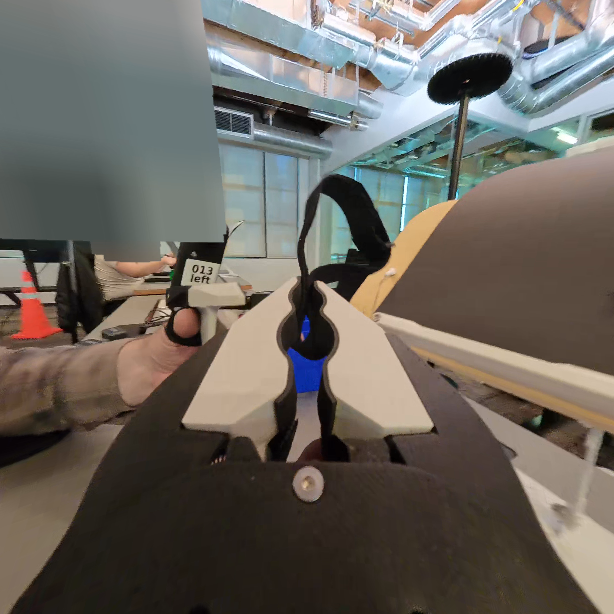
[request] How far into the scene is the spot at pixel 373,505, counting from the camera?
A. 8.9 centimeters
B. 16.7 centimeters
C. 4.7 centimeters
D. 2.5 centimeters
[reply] C. 4.7 centimeters
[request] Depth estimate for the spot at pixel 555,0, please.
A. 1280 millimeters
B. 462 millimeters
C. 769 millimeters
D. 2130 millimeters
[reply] D. 2130 millimeters
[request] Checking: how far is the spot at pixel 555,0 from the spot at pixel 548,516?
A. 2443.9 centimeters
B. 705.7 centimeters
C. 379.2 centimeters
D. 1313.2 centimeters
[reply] C. 379.2 centimeters
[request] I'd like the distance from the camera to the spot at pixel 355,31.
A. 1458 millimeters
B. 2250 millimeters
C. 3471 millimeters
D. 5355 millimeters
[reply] B. 2250 millimeters
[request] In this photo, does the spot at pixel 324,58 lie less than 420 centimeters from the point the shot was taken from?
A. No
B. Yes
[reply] B. Yes
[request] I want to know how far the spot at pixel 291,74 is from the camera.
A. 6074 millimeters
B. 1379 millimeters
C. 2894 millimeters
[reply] C. 2894 millimeters
